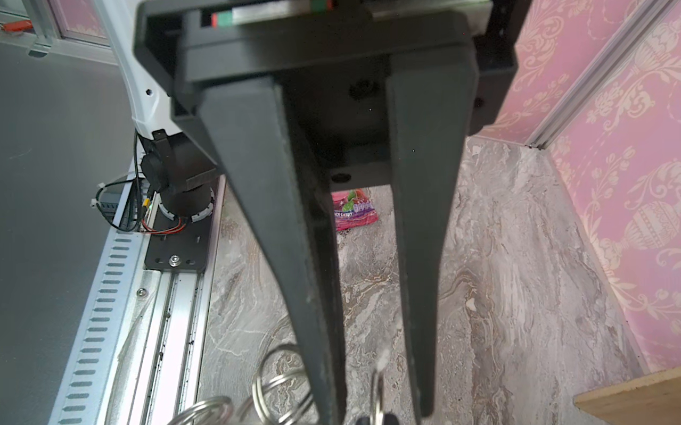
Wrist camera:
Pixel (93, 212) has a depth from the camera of 50.5 cm.
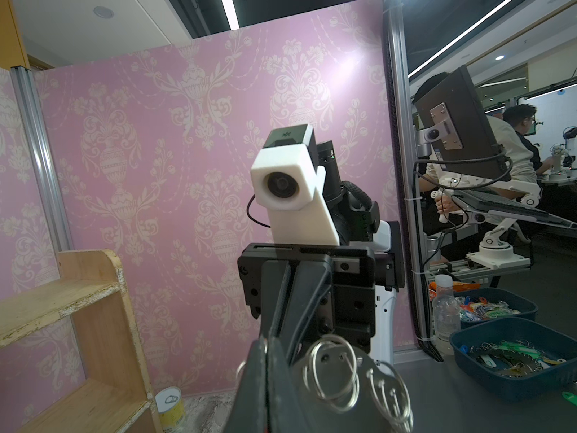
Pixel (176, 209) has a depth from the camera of 68.8 cm.
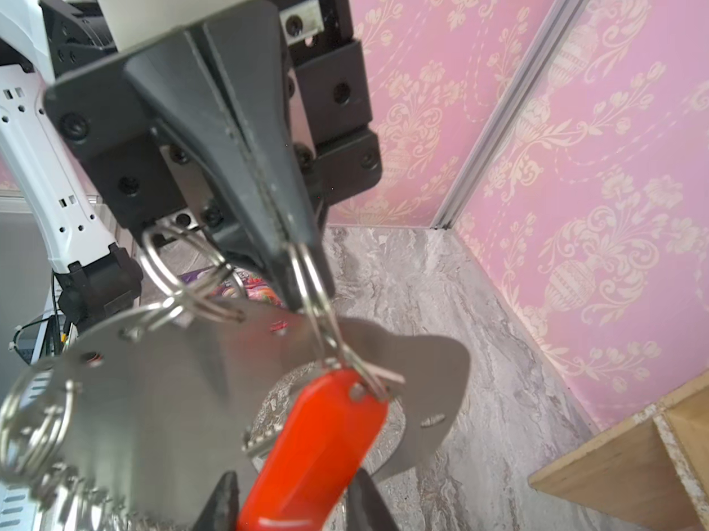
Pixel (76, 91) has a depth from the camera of 9.7 cm.
